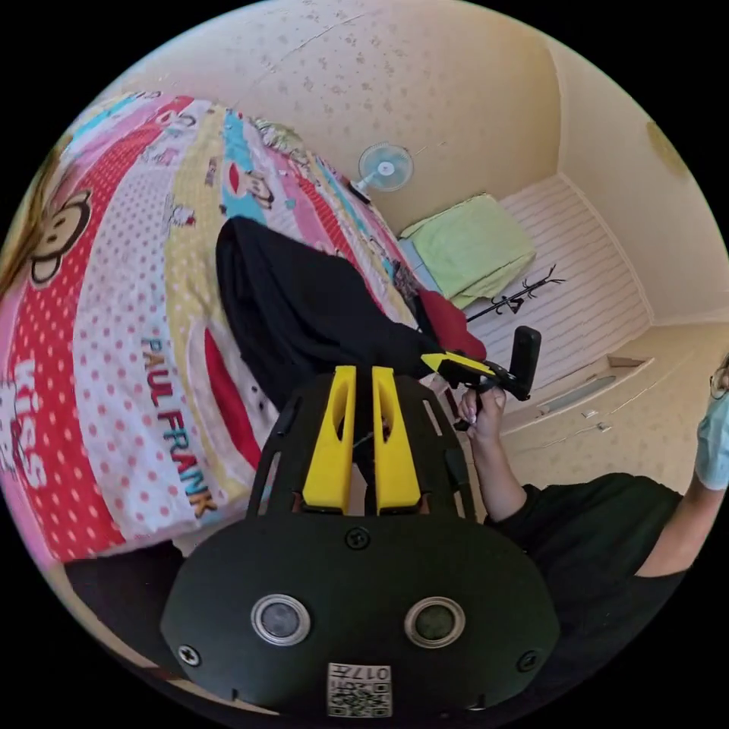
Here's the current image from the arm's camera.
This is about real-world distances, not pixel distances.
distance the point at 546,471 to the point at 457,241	1.953 meters
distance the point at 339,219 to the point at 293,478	0.850 meters
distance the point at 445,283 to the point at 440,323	1.292 meters
